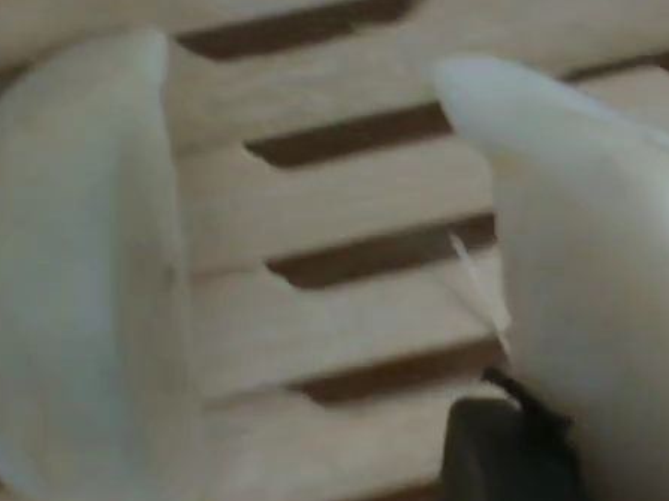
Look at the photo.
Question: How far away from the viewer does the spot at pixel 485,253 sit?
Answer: 16.6 cm.

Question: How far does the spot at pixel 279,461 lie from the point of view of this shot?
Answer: 16.0 cm.

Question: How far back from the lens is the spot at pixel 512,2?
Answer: 16.8 cm.

